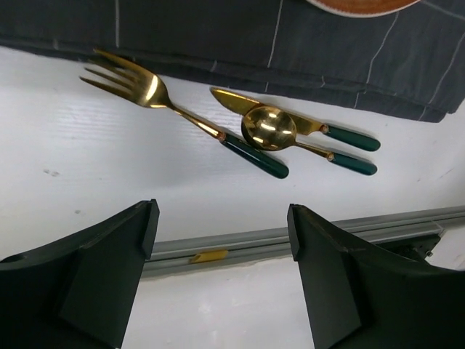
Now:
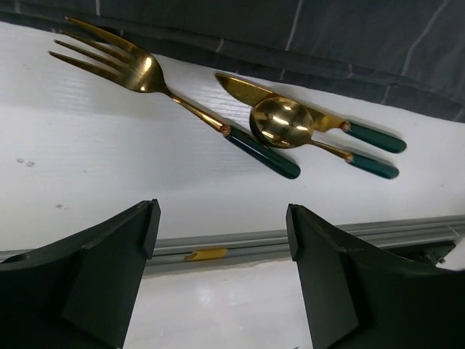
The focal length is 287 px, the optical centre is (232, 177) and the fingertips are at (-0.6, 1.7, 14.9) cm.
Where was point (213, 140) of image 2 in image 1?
[210, 146]
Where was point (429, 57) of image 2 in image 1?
[388, 67]
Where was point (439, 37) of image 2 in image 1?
[393, 50]
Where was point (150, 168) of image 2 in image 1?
[155, 173]
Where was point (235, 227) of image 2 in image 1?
[234, 227]
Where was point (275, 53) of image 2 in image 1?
[259, 70]
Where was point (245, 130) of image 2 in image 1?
[238, 136]
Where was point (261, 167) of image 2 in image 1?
[254, 169]
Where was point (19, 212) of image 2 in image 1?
[43, 219]
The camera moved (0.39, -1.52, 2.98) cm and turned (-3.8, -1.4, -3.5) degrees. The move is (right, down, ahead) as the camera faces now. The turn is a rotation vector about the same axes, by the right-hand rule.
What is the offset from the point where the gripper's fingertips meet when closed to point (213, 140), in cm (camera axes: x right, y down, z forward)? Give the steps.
Same point in image 1: (210, 146)
Lens distortion: small
With the camera's turn undone = (210, 146) rotated by (3.8, 1.4, 3.5) degrees = (219, 126)
Disparity in y = 126 - 140 = -14 px
Pixels from centre = 126 - 177 = -51 px
Depth = (focal length · move down - pixels from centre · move ahead) / disparity = (287 · (-1.52) - (-51) · 2.98) / (-14) = (-436.24 - (-151.98)) / (-14) = -284.26 / (-14) = 20.3 cm
Right of the camera = (x - centre x) · depth / focal length = (213 - 232) · 20.3 / 287 = -1.3 cm
Down from the camera = (y - centre y) · depth / focal length = (140 - 177) · 20.3 / 287 = -2.6 cm
From the fingertips = (right, down, depth) - fingertips = (-1.3, -2.6, 20.3) - (-0.6, 1.7, 14.9) = (-0.7, -4.3, 5.4) cm
Would the fingertips close on that exact spot? no
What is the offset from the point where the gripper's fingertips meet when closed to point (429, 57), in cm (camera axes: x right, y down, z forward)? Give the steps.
Same point in image 1: (388, 67)
Lens distortion: small
With the camera's turn undone = (388, 67) rotated by (3.8, 1.4, 3.5) degrees = (409, 53)
Disparity in x = 409 - 429 = -20 px
Pixels from centre = 409 - 232 = 177 px
Depth = (focal length · move right - pixels from centre · move ahead) / disparity = (287 · 0.39 - 177 · 2.98) / (-20) = (111.93 - 527.46) / (-20) = -415.53 / (-20) = 20.8 cm
Right of the camera ≈ 14.5 cm
Down from the camera ≈ -8.8 cm
From the fingertips = (right, down, depth) - fingertips = (14.5, -8.8, 20.8) - (-0.6, 1.7, 14.9) = (15.1, -10.5, 5.9) cm
Would the fingertips close on that exact spot? no
